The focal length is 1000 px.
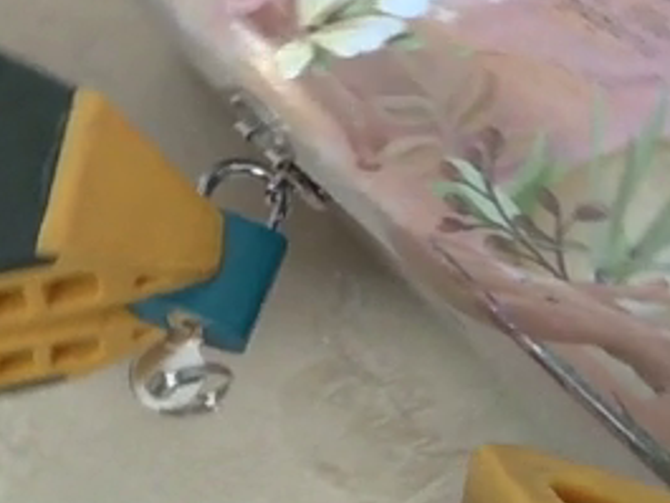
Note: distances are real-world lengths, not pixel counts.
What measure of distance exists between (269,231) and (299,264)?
7.9 cm

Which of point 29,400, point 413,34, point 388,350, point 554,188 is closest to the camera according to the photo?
point 554,188

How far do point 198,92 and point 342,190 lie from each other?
0.455 ft

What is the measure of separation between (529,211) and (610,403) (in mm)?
32

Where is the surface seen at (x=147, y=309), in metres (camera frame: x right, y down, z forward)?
(-0.036, 0.011, 0.190)

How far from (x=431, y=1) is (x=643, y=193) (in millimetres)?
56

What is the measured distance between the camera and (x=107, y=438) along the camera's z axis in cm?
27.5

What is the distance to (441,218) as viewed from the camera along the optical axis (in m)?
0.168

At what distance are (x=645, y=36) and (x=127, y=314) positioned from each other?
10.6cm

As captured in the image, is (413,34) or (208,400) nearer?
(413,34)

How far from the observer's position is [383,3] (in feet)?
0.633

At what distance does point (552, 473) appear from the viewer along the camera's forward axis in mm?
92

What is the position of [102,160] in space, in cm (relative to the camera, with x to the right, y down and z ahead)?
(-4.1, -1.6, 17.2)

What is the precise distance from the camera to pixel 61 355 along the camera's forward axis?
0.651 feet

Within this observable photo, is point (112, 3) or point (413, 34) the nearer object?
point (413, 34)

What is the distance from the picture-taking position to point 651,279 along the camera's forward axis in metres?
0.152

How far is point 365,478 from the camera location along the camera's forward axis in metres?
0.247

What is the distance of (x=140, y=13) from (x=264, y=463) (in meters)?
0.167

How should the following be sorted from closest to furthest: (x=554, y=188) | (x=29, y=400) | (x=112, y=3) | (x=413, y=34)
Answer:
(x=554, y=188), (x=413, y=34), (x=29, y=400), (x=112, y=3)

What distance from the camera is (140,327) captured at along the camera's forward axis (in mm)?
195

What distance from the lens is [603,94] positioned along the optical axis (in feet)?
0.551

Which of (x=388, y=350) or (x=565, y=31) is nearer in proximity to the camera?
(x=565, y=31)

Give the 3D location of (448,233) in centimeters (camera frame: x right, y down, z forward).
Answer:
(1.8, -0.3, 16.6)
